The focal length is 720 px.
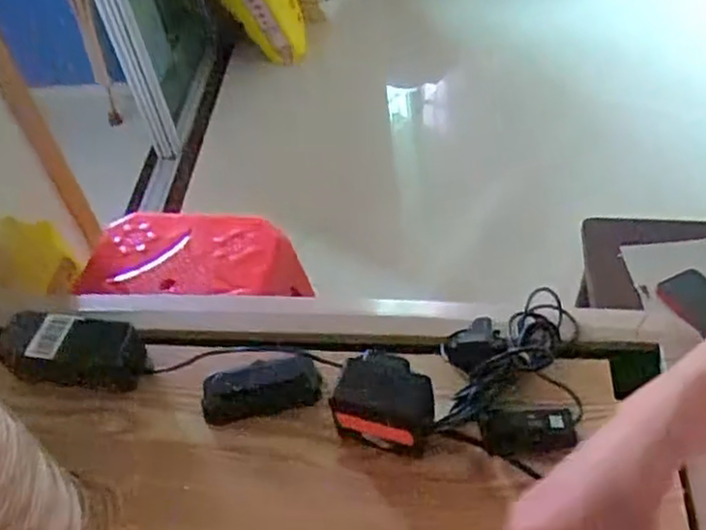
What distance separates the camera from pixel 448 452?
0.618 metres

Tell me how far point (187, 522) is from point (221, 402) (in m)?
0.112

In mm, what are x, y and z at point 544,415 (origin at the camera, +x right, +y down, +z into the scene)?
(161, 126, 604)

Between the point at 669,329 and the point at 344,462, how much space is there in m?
0.331

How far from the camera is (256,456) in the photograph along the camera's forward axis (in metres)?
0.651

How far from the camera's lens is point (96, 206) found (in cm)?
265.9

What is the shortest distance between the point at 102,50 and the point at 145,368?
171.8 centimetres

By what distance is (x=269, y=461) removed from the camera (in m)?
0.647

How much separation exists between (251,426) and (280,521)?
0.095 meters

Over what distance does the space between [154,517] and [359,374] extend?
0.722 ft

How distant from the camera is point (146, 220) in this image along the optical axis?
1104 mm

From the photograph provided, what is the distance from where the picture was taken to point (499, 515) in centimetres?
57.6

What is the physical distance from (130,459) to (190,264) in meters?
0.445

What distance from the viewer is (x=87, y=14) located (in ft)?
6.521

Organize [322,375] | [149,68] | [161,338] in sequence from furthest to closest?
[149,68], [161,338], [322,375]

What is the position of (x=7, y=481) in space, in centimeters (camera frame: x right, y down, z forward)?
(-24.1, 15.1, 50.2)

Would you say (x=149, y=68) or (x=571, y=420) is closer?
(x=571, y=420)

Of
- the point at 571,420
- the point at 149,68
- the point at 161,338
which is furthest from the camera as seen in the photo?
the point at 149,68

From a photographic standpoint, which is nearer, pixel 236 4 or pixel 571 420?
pixel 571 420

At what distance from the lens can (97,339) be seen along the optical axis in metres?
0.693

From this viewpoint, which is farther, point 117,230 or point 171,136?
point 171,136

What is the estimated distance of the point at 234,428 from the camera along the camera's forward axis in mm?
669

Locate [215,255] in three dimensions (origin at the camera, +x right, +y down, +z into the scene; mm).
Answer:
(-203, -14, 1062)
